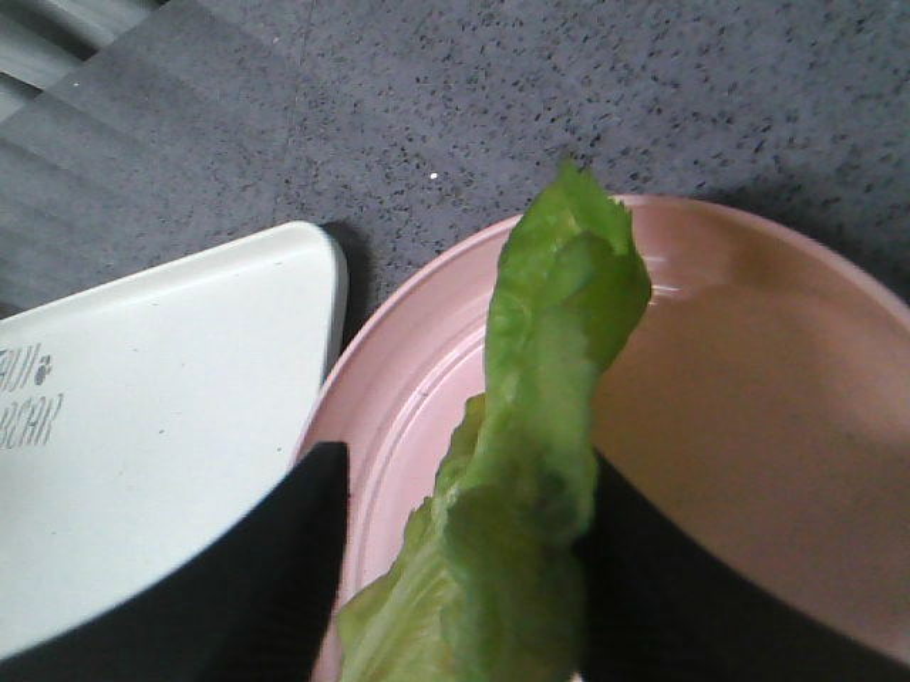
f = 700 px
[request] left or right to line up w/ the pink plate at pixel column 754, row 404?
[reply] right
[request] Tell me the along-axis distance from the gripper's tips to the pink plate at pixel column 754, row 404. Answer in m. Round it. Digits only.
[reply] 0.05
